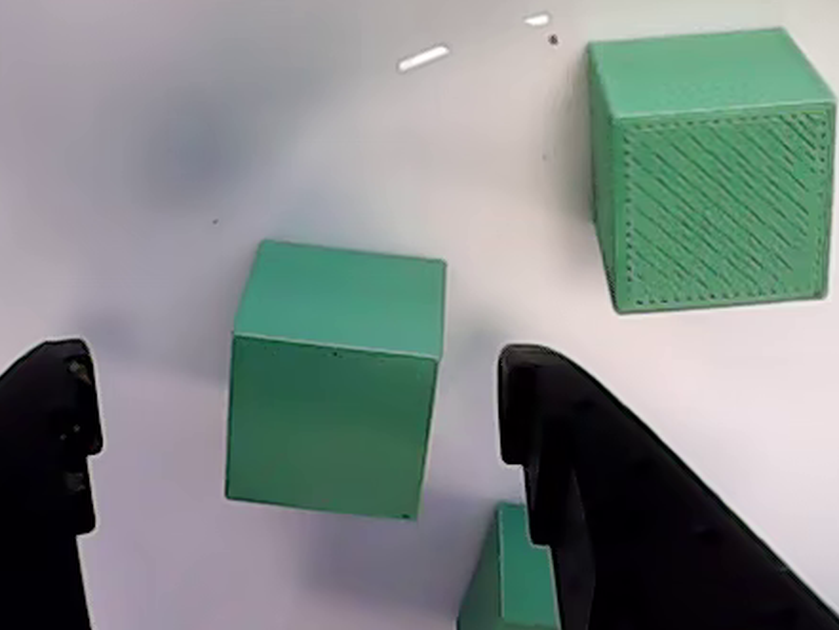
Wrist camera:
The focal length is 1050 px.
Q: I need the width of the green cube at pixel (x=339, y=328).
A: 1.9 cm
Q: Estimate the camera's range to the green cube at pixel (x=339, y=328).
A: 10.2 cm
